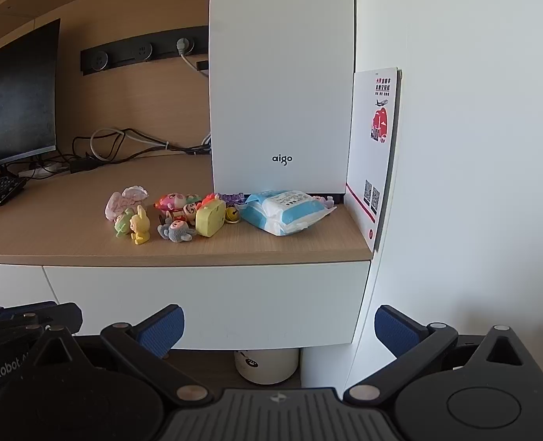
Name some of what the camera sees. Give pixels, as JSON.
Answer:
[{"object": "wipes pack", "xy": [286, 211]}, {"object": "desk", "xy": [57, 224]}, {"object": "drawer", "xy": [203, 306]}]

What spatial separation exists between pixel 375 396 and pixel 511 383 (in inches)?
1.42

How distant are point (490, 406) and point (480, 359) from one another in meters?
0.022

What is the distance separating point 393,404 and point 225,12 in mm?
400

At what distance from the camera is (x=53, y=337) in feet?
0.222

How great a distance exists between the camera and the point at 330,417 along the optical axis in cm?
4.6

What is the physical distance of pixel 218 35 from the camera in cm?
30.6

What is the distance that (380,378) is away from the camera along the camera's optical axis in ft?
0.194

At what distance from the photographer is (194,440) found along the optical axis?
40 millimetres

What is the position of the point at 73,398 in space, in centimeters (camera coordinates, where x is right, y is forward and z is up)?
(-4.5, 4.4, -3.8)

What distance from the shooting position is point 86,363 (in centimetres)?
5.8

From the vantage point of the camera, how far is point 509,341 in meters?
0.065

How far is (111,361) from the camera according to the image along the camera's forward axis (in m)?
0.072

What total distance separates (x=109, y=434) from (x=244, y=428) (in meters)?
0.027

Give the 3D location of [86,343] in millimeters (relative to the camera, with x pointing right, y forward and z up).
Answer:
(-59, 72, -37)
